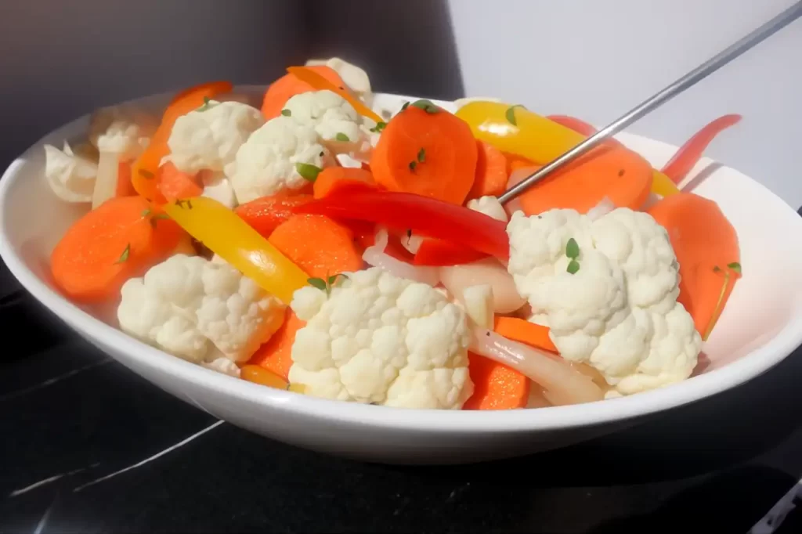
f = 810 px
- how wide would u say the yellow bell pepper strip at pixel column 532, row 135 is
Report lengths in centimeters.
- 1.3 cm
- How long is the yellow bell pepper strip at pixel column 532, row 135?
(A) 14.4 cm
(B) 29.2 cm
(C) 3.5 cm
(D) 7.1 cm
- D
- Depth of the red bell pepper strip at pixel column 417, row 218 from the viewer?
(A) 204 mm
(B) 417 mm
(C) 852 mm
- A
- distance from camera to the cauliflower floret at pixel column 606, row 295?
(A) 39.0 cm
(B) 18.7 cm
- B
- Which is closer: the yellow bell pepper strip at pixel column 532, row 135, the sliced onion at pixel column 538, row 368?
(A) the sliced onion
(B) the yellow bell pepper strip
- A
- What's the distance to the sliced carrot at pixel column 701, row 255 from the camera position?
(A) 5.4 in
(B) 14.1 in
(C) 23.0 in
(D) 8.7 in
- D
